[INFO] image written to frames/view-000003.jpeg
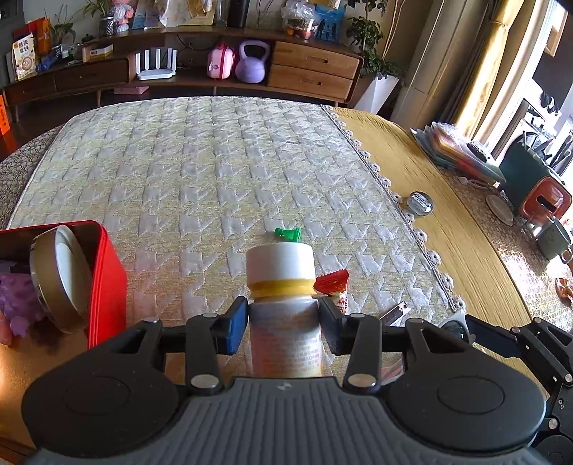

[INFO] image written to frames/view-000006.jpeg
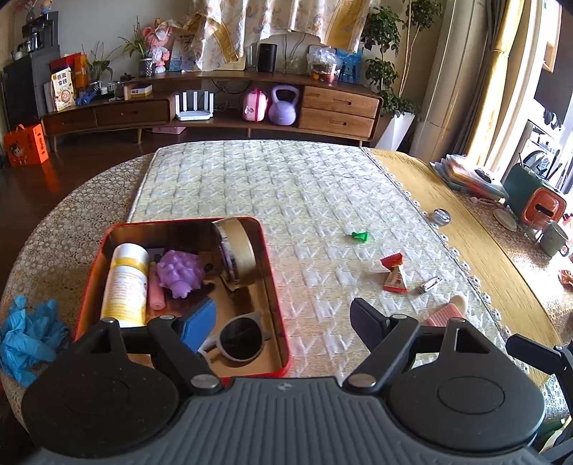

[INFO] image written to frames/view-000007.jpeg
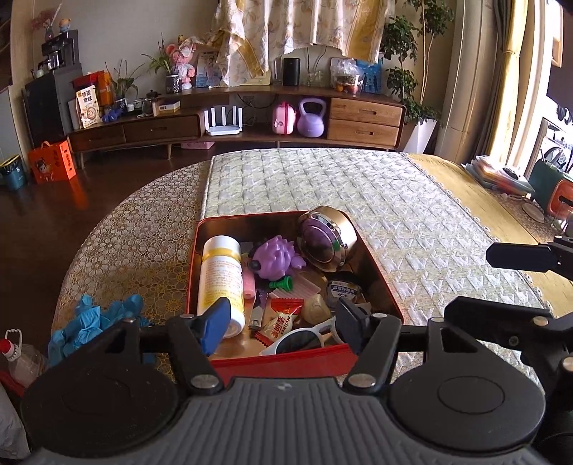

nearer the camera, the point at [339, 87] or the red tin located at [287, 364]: red tin located at [287, 364]
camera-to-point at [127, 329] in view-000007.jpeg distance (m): 0.082
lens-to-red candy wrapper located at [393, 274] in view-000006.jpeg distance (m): 0.328
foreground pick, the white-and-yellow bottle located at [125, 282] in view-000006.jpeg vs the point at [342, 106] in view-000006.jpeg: white-and-yellow bottle located at [125, 282] in view-000006.jpeg
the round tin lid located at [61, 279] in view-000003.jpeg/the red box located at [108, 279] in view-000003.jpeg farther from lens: red box
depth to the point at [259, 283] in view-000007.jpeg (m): 0.299
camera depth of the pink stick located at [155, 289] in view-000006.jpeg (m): 0.259
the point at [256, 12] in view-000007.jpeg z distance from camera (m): 1.279
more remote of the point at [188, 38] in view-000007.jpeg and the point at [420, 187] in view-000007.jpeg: point at [188, 38] in view-000007.jpeg
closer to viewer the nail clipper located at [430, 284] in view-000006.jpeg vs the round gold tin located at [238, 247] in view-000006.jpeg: round gold tin
